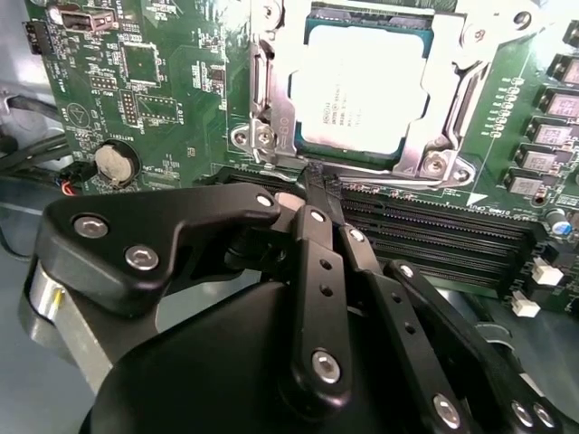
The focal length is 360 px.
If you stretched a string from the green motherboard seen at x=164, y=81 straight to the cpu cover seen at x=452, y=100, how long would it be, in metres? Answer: It's about 0.116 m.
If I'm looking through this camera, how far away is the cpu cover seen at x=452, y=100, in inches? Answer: Looks like 4.9 in.
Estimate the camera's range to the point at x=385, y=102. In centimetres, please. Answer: 12.9 cm, roughly.
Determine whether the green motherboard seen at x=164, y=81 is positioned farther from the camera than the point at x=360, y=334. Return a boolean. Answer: True
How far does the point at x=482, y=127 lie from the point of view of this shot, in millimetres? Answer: It's roughly 133 mm from the lens.
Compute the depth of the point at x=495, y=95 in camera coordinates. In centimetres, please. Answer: 12.6 cm from the camera.
